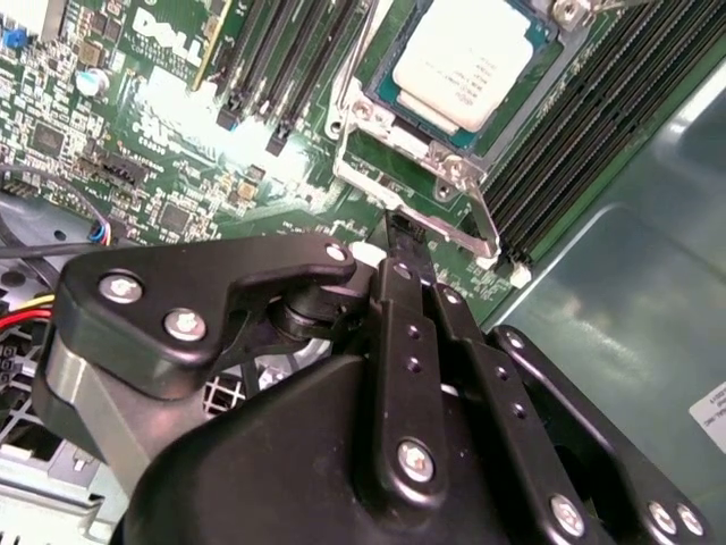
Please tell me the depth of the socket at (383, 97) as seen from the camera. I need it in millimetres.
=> Approximately 177mm.
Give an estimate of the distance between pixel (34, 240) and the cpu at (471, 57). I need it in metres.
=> Around 0.220m.
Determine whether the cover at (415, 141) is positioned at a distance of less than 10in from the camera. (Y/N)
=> Y
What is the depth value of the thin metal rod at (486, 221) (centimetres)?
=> About 19.7cm.
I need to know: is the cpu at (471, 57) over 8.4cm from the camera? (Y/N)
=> Y
